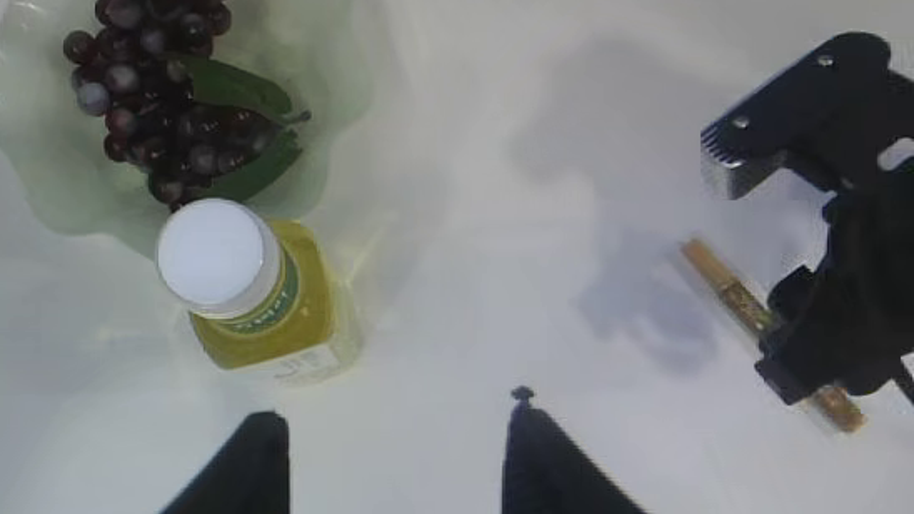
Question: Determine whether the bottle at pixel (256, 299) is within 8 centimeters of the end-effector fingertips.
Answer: No

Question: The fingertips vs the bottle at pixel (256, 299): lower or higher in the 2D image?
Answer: Lower

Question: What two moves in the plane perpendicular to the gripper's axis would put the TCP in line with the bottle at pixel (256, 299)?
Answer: Left by 4.8 centimeters, down by 4.7 centimeters

